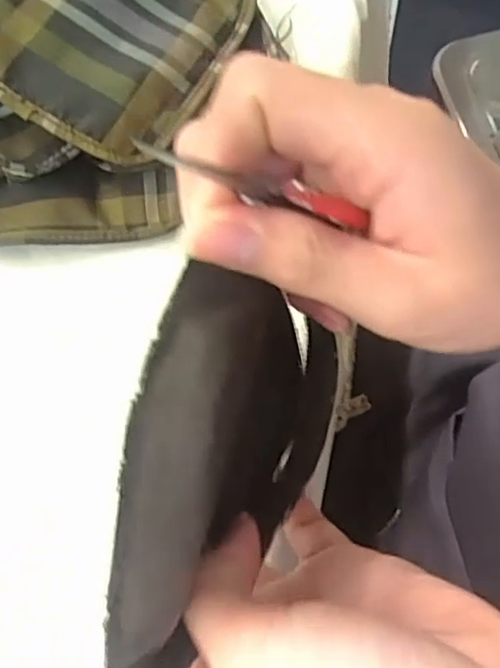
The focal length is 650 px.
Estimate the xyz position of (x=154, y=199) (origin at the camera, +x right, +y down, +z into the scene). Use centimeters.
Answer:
(-4.8, -6.9, 33.1)

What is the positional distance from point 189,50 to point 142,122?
0.150 feet

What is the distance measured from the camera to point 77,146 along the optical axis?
30.5 cm

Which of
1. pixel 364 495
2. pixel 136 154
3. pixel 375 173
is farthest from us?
pixel 364 495

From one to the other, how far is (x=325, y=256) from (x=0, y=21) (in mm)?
234

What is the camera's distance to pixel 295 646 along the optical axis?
0.521 feet

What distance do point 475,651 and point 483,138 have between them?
641mm

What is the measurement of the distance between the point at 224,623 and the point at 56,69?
0.257 meters

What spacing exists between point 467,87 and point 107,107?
490mm

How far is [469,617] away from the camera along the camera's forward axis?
18.5 centimetres

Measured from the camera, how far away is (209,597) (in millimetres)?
181

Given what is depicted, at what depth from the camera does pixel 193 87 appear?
12.67 inches

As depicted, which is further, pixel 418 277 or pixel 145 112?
pixel 145 112

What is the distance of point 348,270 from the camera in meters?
0.166

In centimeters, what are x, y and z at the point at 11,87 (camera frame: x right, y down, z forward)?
(-11.0, -11.5, 30.2)

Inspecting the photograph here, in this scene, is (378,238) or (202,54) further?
(202,54)

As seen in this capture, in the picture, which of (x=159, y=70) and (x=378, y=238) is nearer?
(x=378, y=238)

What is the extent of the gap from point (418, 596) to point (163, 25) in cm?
28.4

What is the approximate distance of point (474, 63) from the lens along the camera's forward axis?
64.7cm

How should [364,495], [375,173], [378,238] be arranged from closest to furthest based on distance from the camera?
[375,173]
[378,238]
[364,495]

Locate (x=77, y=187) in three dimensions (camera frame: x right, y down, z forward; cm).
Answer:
(-8.9, -7.6, 33.6)

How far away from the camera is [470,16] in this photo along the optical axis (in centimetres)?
147.2

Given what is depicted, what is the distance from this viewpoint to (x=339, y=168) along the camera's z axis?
0.520ft
